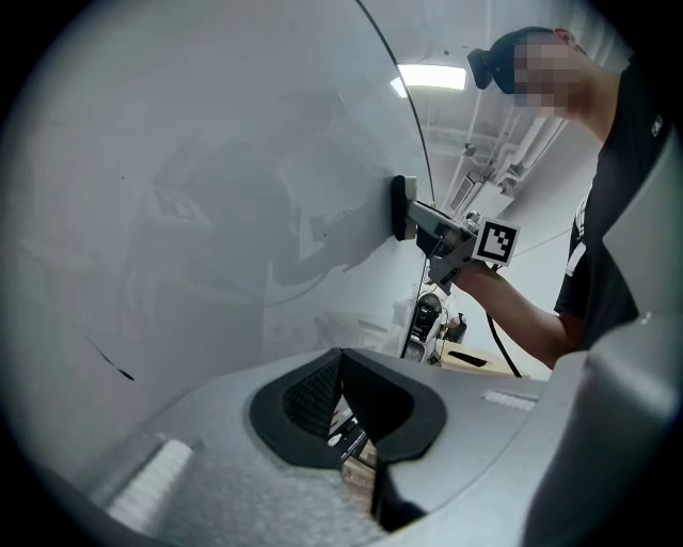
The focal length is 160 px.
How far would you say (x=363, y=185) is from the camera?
8.09 inches

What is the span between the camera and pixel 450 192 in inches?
94.89

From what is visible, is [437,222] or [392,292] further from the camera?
[392,292]

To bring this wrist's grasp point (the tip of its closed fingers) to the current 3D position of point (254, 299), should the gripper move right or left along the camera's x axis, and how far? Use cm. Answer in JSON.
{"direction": "left", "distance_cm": 7.6}

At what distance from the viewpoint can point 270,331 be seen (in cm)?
12.9

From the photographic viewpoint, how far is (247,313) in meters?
0.110

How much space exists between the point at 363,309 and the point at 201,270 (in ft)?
0.770

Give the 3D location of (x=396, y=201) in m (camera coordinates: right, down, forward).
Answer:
(0.095, -0.124, 0.261)

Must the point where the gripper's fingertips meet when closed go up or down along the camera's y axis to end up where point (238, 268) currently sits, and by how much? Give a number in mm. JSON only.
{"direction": "up", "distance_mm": 56}

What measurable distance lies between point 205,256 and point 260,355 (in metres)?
0.093

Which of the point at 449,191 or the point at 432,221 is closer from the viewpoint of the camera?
the point at 432,221

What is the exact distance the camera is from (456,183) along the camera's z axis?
215.7cm

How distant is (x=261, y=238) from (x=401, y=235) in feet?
0.794

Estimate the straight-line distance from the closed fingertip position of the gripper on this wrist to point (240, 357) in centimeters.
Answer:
9.1

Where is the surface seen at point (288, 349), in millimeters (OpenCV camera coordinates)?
(-54, 78, 148)

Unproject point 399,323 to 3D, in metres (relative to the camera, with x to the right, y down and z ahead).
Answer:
(0.211, 0.188, 0.559)

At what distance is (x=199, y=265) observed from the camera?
80 millimetres

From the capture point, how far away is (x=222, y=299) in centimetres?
9.5

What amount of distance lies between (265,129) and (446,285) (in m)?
0.335

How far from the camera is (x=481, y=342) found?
236.3 cm

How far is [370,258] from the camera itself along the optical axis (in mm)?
260

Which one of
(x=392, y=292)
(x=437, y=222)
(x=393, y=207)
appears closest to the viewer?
(x=437, y=222)

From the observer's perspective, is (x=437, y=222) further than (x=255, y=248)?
Yes

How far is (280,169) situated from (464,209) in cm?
363.3

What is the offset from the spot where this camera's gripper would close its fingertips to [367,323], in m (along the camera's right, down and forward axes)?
(0.041, 0.045, 0.189)

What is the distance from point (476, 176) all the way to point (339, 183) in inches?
117.08

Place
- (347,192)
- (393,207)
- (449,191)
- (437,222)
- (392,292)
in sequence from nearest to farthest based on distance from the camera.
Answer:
1. (347,192)
2. (437,222)
3. (393,207)
4. (392,292)
5. (449,191)
